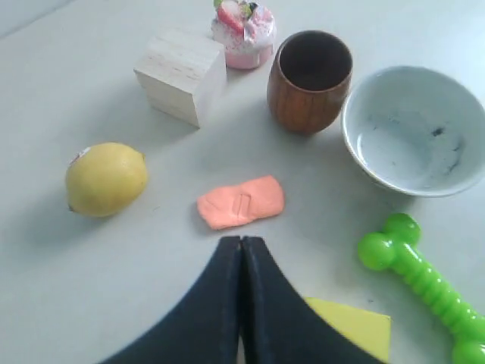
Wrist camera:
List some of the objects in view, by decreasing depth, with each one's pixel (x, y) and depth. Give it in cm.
1. toy cupcake: [247, 31]; 37.3 cm
2. white bowl: [415, 131]; 37.0 cm
3. brown wooden cup: [311, 73]; 36.2 cm
4. pink eraser: [221, 208]; 33.7 cm
5. white wooden block: [181, 73]; 33.3 cm
6. green dumbbell toy: [393, 248]; 30.7 cm
7. yellow lemon: [101, 180]; 30.1 cm
8. yellow block: [370, 331]; 25.1 cm

